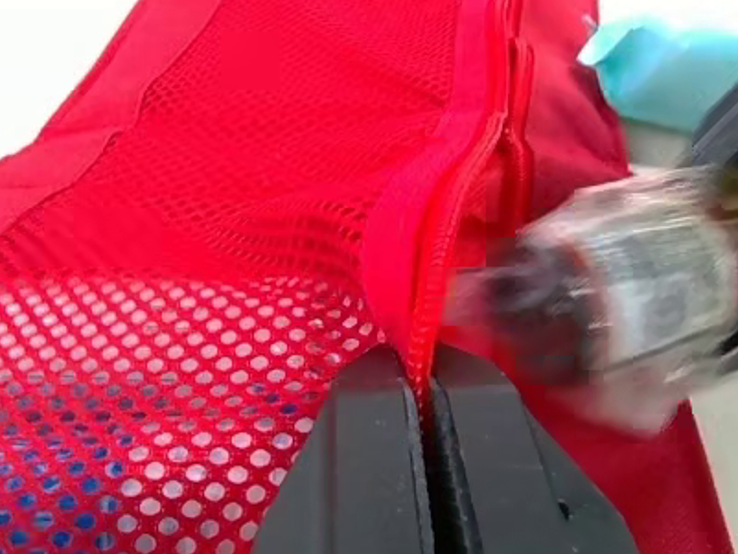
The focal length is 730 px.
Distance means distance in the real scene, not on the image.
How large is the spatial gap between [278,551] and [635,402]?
78 mm

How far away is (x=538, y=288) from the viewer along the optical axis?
0.115 m

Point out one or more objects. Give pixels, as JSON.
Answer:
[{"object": "red mesh pouch", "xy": [120, 409]}]

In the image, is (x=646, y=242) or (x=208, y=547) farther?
(x=646, y=242)

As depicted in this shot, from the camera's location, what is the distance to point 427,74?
0.224m

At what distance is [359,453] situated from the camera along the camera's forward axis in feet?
0.221

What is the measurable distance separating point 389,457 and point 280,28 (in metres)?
0.206

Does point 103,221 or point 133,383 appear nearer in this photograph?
point 133,383

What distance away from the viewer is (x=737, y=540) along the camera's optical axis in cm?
12.3

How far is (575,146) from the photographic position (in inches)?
7.98

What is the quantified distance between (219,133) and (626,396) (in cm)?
13.0

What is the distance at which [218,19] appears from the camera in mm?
250

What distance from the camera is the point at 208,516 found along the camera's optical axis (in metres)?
0.096

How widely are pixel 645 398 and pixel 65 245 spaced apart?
119mm

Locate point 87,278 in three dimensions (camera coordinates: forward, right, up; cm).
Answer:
(14.3, -5.7, 0.0)

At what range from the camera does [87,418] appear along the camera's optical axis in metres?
0.110

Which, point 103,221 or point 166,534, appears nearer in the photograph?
point 166,534

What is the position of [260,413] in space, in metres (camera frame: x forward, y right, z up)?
(0.110, -0.017, -0.021)
